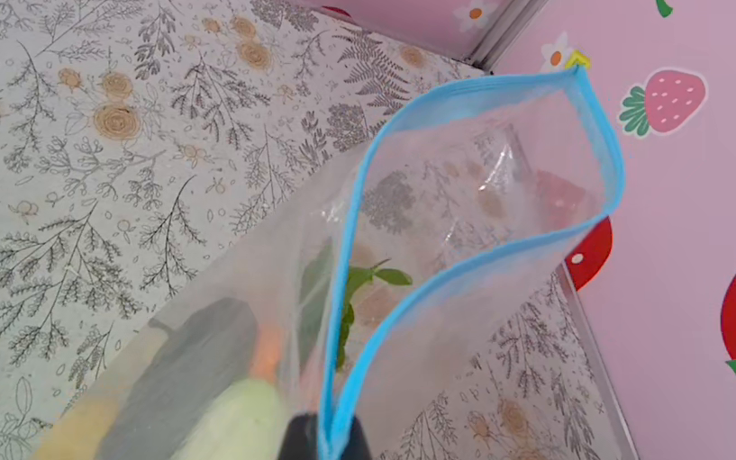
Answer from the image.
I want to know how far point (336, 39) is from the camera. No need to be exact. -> That's 28 in.
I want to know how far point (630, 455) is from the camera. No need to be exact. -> That's 24 in.
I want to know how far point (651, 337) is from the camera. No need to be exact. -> That's 25 in.
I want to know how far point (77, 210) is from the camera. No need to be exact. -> That's 17 in.
